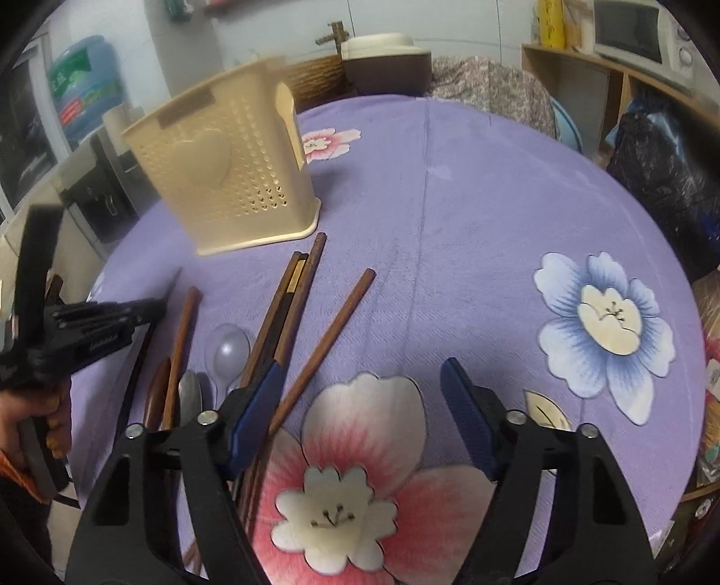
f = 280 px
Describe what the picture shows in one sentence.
A black gripper is held over a round table with a purple floral tablecloth, where chopsticks and spoons lie near a cream perforated basket, while another black gripper is held by a hand at the left.
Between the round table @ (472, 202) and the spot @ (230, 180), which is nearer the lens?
It looks like the spot @ (230, 180) is nearer.
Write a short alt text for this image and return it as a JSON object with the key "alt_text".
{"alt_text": "Chopsticks and spoons beside a cream plastic basket on a table with a purple floral cloth, seen from a gripper camera"}
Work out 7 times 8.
56
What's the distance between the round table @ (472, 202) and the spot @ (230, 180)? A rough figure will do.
Approximately 21 cm.
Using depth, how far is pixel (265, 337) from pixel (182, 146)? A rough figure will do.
About 16 cm.
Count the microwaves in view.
One
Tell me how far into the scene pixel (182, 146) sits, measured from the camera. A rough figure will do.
16 cm or so.
